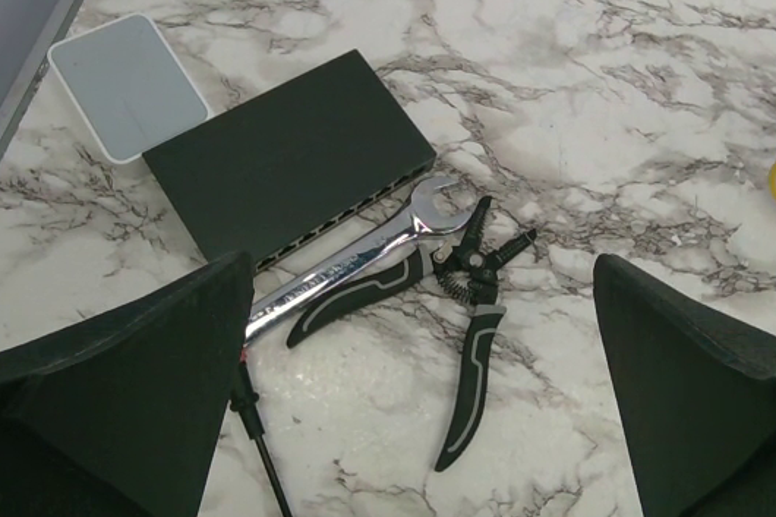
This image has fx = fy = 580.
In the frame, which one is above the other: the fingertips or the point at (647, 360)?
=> The fingertips.
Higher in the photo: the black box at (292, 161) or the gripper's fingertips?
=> The black box at (292, 161).
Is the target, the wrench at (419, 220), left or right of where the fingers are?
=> Left.
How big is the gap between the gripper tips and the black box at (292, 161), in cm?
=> 24.1 cm.
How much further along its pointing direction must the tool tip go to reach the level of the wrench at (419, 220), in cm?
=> 15.3 cm.
